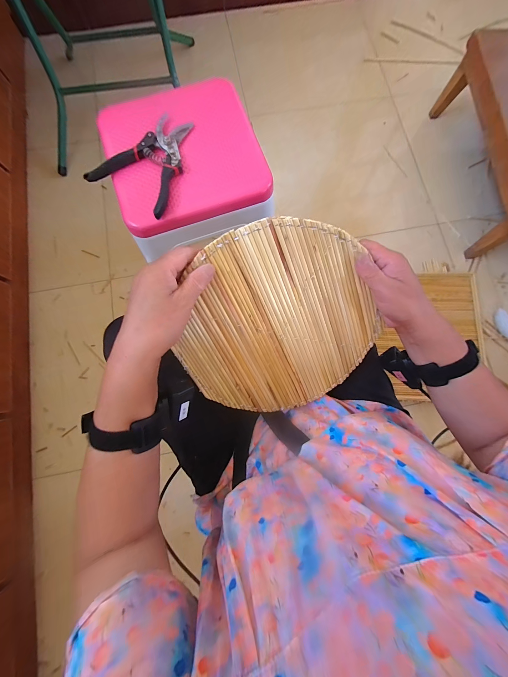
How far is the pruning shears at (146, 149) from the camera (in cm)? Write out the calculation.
Opposite edges: (84, 178), (193, 124)
Physical size across the view ~ 20.2 cm
Apparent size = sqrt((193 - 84)**2 + (178 - 124)**2) = 122 px
Focal length ~ 250 px
Depth = focal length * physical size / apparent size = 250 * 20.2 / 122 = 41.4 cm
